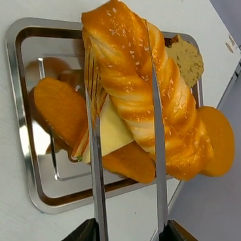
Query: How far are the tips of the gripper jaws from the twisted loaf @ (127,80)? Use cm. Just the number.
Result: 14.0
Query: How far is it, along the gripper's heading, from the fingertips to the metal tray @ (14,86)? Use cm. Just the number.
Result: 18.3
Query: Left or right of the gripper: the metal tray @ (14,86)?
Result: left
